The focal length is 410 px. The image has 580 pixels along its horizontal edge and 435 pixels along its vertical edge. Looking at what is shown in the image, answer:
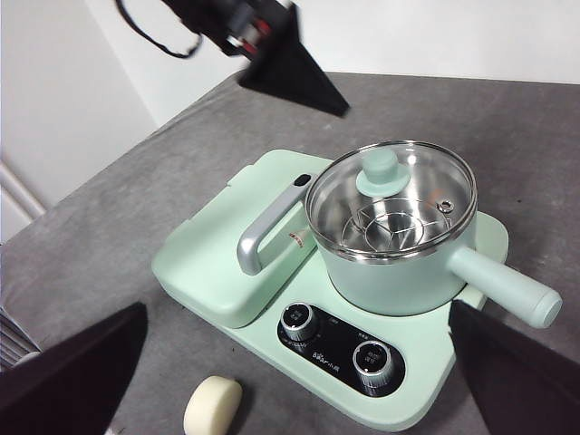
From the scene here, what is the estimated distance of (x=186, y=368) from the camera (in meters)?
0.478

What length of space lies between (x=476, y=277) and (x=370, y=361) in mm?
112

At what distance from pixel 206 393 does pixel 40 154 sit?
1325 millimetres

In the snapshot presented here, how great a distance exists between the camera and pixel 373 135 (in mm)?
711

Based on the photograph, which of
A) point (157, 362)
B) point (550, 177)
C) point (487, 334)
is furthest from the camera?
point (550, 177)

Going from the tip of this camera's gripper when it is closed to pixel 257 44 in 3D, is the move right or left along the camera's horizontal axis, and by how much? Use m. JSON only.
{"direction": "left", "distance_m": 0.031}

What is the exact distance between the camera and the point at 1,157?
1324 millimetres

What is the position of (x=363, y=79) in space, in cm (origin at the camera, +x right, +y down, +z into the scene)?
(14.1, -29.1, 87.0)

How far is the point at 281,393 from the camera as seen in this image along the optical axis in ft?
1.392

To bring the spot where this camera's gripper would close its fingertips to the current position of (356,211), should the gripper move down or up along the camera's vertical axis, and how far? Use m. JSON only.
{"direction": "up", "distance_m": 0.034}

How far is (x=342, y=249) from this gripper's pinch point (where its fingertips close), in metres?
0.234

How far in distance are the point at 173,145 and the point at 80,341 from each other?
84.4cm

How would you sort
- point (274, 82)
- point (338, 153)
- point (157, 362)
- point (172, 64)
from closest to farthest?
point (274, 82), point (157, 362), point (338, 153), point (172, 64)

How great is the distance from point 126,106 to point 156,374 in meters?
1.298

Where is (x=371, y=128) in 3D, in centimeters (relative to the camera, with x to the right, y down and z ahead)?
(13.2, -15.7, 73.0)

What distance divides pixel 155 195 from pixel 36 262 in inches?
9.02

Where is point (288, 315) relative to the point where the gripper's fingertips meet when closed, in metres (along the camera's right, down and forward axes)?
(-0.009, 0.068, 0.278)

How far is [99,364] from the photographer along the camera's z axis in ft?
0.321

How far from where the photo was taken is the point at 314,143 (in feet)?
2.443

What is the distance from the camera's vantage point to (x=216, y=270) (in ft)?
1.486

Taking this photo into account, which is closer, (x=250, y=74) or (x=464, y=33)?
(x=250, y=74)

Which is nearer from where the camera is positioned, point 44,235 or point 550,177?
point 550,177

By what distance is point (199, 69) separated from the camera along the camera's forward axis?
121.5cm

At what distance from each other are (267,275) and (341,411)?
0.148 meters

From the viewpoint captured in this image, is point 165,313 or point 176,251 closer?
point 176,251

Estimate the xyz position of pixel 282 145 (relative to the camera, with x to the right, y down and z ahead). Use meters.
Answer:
(-0.028, -0.134, 0.772)

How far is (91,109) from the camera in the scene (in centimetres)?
145.6
